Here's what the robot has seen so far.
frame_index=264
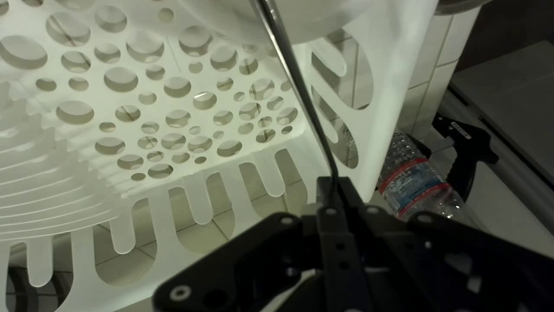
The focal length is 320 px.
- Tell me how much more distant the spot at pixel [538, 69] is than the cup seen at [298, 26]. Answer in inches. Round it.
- 77 in
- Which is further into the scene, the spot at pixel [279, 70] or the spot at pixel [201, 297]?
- The spot at pixel [279, 70]
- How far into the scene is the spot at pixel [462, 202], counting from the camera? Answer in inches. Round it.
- 13 in
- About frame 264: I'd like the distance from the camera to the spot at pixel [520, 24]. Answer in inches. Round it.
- 78 in
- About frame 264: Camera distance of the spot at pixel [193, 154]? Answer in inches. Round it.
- 13 in
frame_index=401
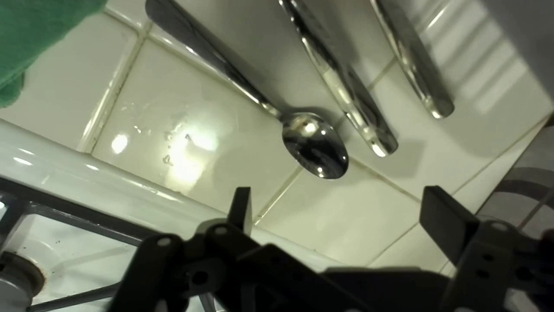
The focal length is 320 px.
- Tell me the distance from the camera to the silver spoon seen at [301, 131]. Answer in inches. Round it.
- 7 in
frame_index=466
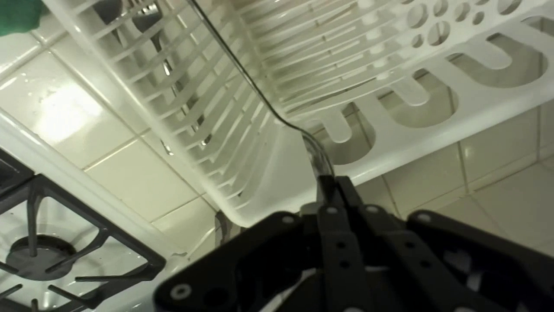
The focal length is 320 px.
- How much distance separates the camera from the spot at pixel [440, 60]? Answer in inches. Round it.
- 13 in
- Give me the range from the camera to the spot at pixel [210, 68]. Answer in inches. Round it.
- 10 in
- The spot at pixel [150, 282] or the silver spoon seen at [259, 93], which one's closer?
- The silver spoon seen at [259, 93]
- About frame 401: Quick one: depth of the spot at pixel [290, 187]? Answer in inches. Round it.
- 9 in
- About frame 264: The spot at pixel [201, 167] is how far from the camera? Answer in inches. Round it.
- 14 in
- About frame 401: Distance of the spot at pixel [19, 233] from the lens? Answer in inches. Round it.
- 10 in
